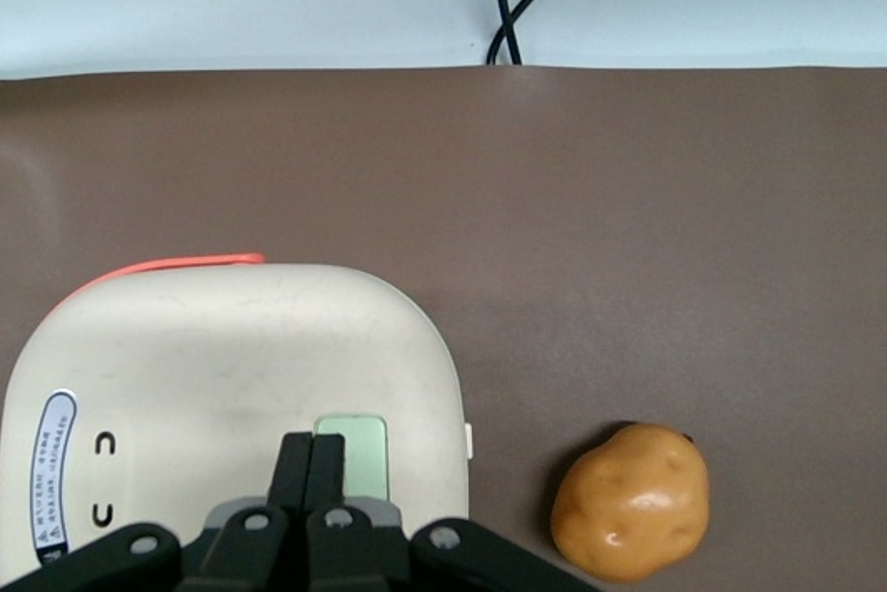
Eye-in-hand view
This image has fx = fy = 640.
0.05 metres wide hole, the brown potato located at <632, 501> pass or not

No.

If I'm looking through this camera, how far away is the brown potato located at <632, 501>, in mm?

Approx. 325 millimetres.

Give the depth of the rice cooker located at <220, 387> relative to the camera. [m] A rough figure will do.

Approx. 0.23 metres.

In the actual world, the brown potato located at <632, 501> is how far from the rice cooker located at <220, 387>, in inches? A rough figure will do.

Approx. 9 inches.

